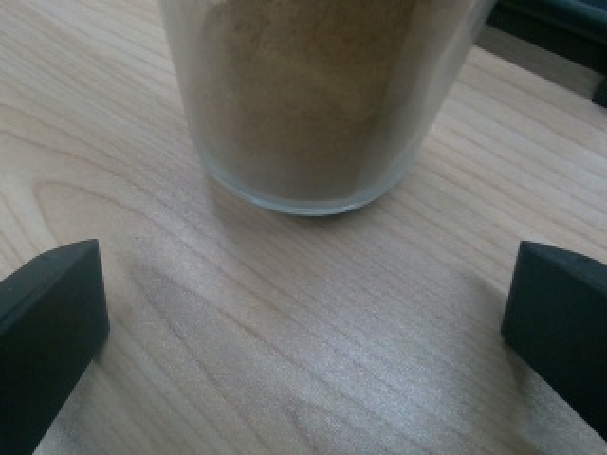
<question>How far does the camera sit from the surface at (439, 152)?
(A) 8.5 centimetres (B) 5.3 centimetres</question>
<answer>A</answer>
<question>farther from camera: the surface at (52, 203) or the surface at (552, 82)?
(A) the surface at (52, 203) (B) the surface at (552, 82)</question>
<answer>B</answer>
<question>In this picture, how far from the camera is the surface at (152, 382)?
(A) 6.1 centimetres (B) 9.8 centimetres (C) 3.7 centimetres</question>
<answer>A</answer>
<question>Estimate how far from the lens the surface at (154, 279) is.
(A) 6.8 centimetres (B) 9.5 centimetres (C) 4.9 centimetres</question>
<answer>A</answer>
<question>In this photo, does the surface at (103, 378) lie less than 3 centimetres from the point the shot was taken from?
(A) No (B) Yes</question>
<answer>A</answer>
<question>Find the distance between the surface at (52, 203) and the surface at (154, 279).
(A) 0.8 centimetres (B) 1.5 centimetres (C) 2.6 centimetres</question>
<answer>C</answer>
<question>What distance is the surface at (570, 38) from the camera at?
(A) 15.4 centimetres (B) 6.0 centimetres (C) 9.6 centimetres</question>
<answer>C</answer>
